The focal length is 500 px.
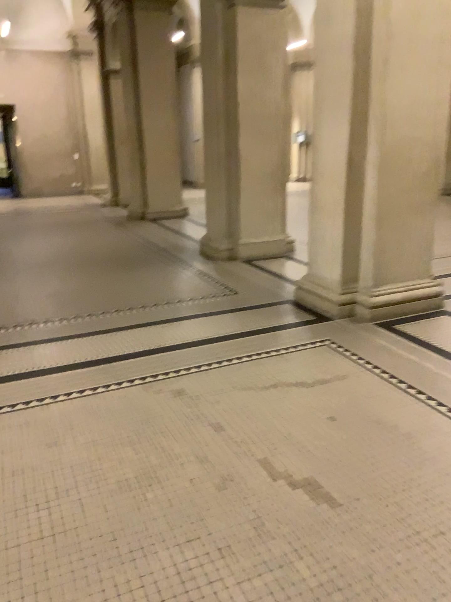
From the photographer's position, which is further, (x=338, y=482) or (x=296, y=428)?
(x=296, y=428)

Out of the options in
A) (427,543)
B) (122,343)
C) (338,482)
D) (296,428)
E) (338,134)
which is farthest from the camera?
(338,134)

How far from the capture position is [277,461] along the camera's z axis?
8.01 feet

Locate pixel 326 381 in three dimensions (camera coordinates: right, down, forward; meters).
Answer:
(0.66, 0.56, 3.24)

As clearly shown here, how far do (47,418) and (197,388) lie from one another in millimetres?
908

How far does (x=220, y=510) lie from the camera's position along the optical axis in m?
2.12

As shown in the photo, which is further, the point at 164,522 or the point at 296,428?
the point at 296,428

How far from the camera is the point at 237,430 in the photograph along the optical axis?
107 inches

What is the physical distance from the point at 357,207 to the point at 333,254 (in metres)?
0.49

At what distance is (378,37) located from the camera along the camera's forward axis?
378 centimetres

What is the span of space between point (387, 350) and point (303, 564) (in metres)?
2.14

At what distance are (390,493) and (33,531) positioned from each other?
1.51 metres

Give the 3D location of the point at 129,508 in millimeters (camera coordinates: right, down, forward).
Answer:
(-407, 911, 2145)

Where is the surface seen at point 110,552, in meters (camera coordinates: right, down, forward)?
(-0.43, 0.98, 1.91)

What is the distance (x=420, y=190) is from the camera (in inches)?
165

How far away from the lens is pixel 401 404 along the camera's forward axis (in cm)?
295

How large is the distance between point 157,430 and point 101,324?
1811mm

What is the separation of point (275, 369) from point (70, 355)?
4.96 feet

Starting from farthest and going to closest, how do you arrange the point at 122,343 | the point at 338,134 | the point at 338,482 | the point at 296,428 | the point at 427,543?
the point at 338,134, the point at 122,343, the point at 296,428, the point at 338,482, the point at 427,543

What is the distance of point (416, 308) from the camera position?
4414 mm

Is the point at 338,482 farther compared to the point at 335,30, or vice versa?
the point at 335,30

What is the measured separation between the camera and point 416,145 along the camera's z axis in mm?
4020

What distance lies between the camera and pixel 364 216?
412 cm
